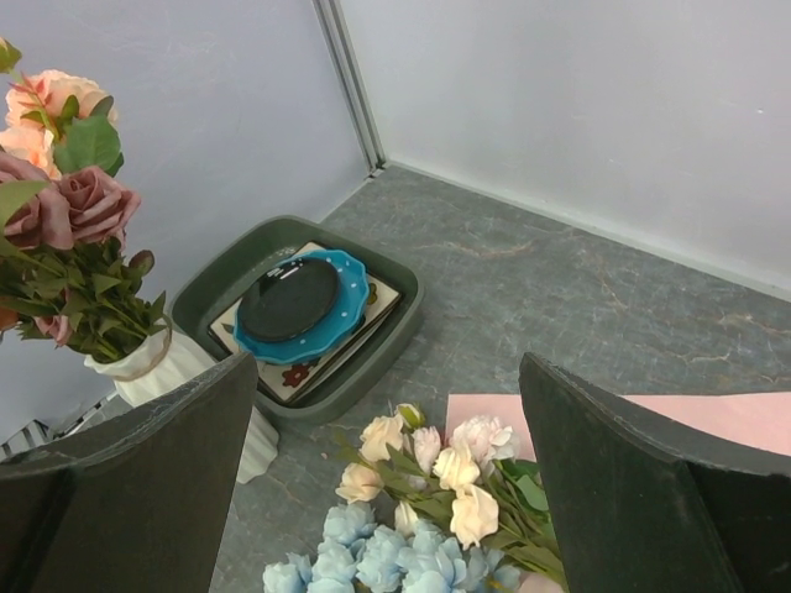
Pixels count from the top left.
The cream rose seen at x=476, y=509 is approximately 1.7 inches in width.
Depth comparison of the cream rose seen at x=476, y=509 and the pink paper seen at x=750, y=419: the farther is the pink paper.
